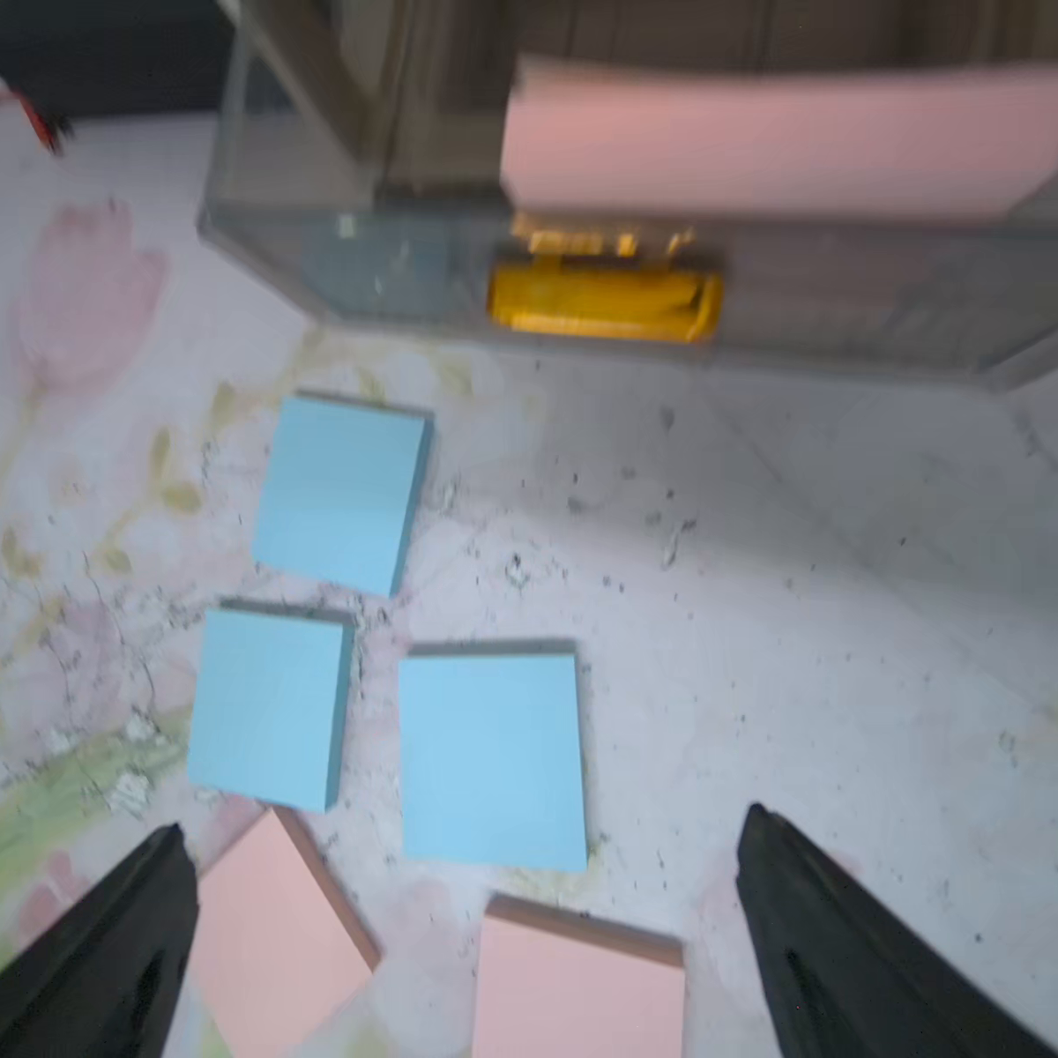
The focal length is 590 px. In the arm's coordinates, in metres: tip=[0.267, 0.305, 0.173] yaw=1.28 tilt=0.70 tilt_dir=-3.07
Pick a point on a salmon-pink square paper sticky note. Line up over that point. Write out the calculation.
Salmon-pink square paper sticky note: pixel (579, 986)
Going straight down, the gripper lands at: (570, 727)
Error right in the image ≈ 0.001 m
Error up in the image ≈ -0.088 m
Image right, in the arm's axes = (cos(yaw), sin(yaw)) = (cos(1.28), sin(1.28)) = (0.287, 0.958)
Image up, in the arm's axes = (-sin(yaw), cos(yaw)) = (-0.958, 0.287)
Move = error right × image right + error up × image up = 0.001 × (0.287, 0.958) + (-0.088) × (-0.958, 0.287) = (0.085, -0.024) m
Goal = tip + move = (0.267, 0.305) + (0.085, -0.024) = (0.352, 0.281) m
Length of the move = √(0.085² + (-0.024)²) = 0.088 m
Lined up to begin with (within 0.02 m)? 0.088 ≥ 0.02, so no
